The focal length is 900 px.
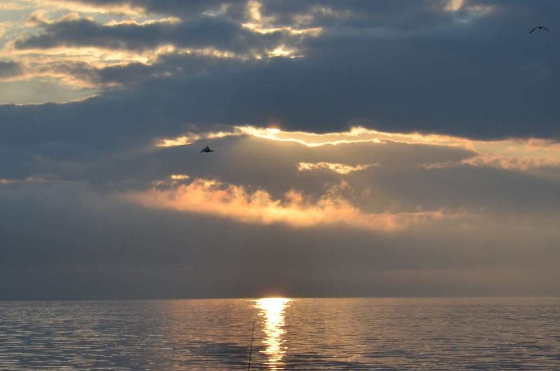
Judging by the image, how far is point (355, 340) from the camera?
68.5 m

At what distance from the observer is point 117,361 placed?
4764 cm

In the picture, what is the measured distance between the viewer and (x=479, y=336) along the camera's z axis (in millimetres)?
72657

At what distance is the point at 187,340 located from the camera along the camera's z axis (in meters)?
69.6

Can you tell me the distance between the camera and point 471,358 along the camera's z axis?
159ft

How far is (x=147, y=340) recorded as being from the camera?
70.3m

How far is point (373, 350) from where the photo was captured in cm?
5500

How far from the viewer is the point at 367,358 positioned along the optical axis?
160ft

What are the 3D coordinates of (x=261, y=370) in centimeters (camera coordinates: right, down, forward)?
(-83, 841, 4117)

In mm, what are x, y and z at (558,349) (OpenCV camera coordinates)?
(16980, 10018, 55458)

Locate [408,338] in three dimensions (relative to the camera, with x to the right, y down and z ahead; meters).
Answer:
(9.95, 11.88, 70.46)

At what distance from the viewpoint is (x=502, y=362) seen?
4502cm
